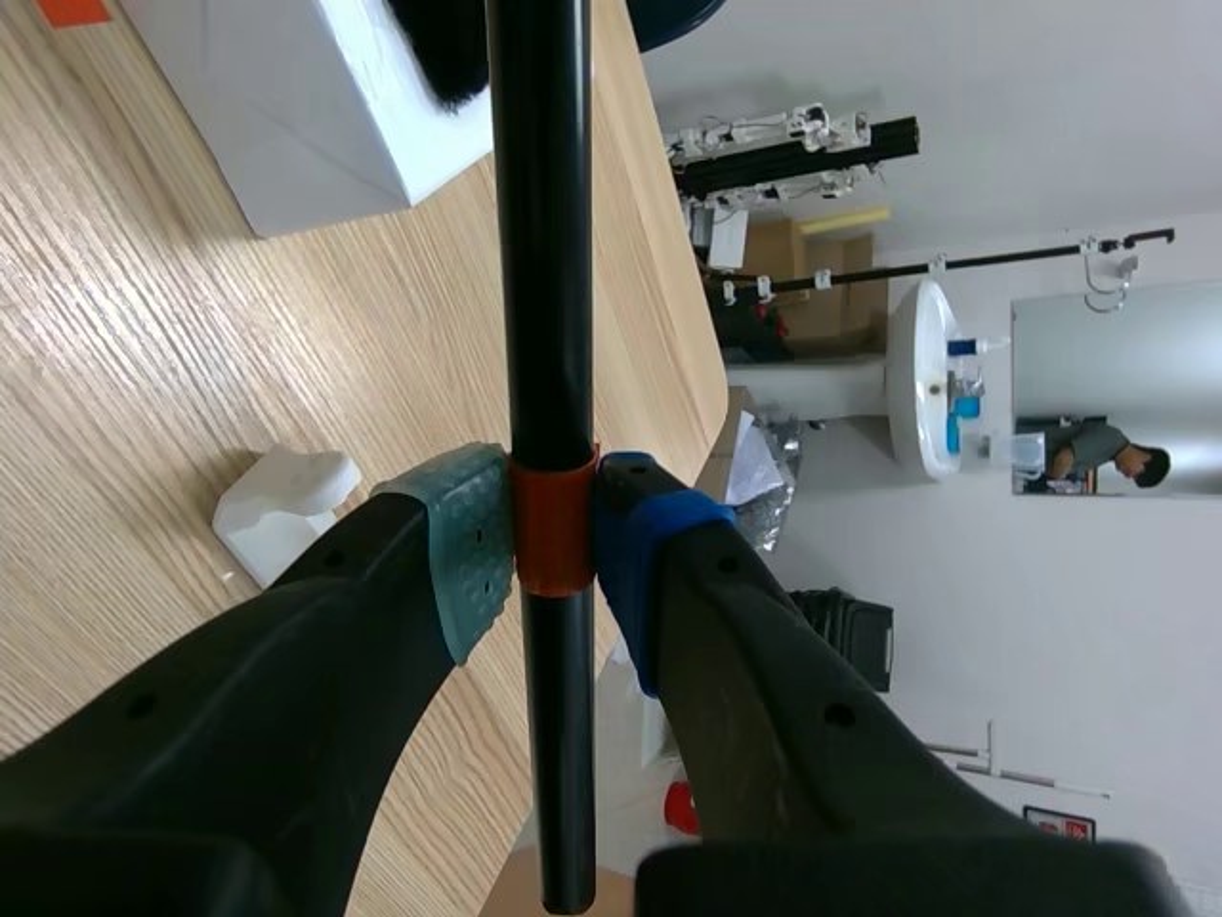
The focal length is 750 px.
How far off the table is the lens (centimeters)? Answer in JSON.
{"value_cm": 25.7}

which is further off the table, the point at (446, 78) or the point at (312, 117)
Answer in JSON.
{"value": "point at (446, 78)"}

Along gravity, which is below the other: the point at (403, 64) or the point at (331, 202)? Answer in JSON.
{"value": "point at (331, 202)"}

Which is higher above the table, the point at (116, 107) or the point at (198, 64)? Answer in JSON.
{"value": "point at (198, 64)"}

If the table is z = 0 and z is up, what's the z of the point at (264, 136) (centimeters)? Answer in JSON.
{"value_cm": 3.4}

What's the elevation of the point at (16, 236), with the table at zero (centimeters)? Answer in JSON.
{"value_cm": 0.0}

